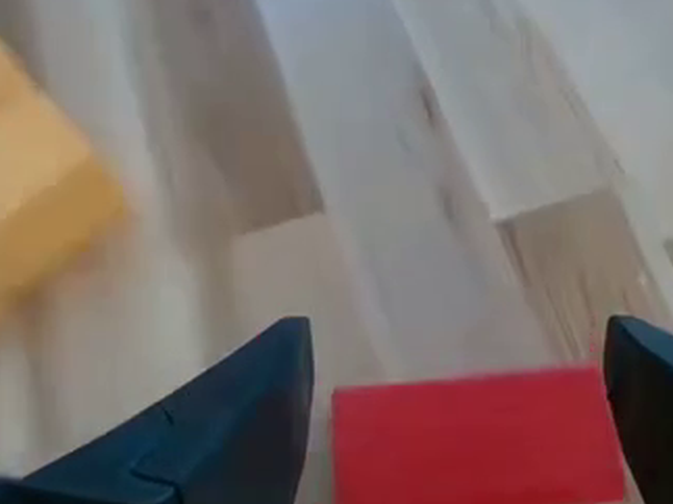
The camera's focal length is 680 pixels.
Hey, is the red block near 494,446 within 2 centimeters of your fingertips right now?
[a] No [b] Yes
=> a
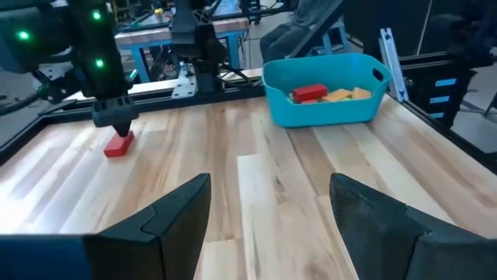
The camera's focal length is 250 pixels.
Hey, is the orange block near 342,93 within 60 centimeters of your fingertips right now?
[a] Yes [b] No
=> a
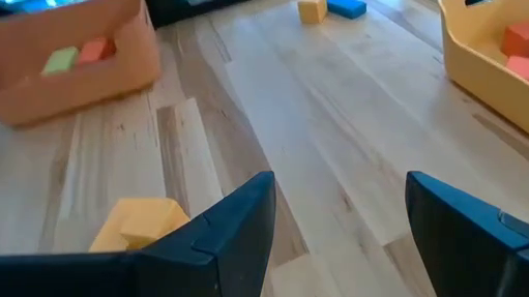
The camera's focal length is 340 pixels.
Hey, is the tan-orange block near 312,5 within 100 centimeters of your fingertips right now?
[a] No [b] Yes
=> b
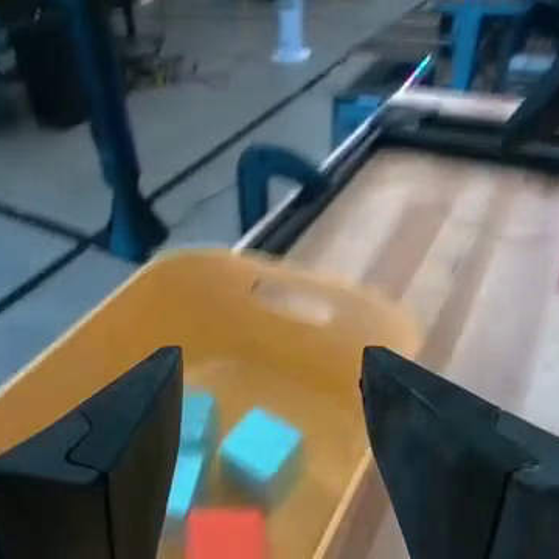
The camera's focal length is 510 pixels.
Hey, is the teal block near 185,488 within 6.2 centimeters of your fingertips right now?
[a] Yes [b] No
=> b
